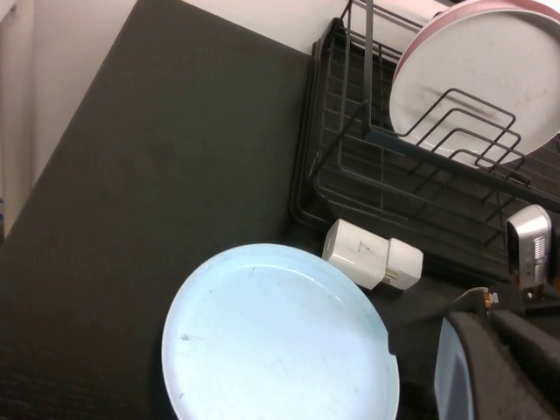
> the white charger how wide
about 0.050 m
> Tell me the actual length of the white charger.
about 0.093 m
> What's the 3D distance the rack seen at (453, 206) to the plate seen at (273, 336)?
about 0.283 m
